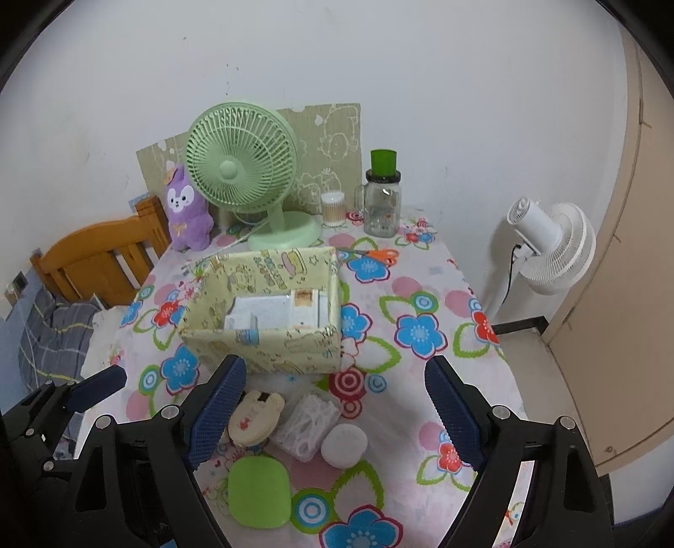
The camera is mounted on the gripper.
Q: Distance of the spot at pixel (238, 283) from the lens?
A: 41.3 centimeters or so.
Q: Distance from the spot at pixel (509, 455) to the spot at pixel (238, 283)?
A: It comes to 42.4 centimeters.
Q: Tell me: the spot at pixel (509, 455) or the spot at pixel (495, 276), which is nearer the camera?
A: The closer one is the spot at pixel (509, 455).
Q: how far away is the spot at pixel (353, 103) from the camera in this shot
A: That's 48.1 centimeters.
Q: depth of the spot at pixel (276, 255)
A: Around 38.2 centimeters.
